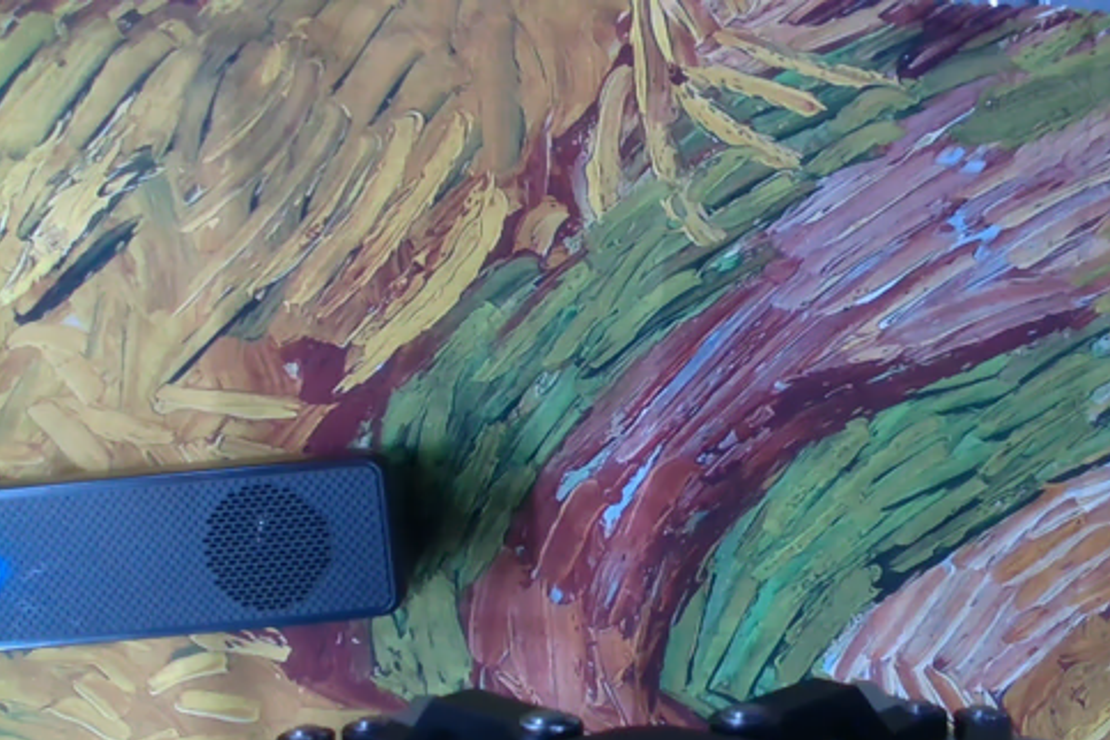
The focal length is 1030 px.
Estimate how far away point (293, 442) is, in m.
0.424
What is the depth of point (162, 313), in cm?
42.2
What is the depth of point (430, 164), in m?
0.425
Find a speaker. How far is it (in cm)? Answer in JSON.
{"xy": [201, 550], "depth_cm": 36.6}
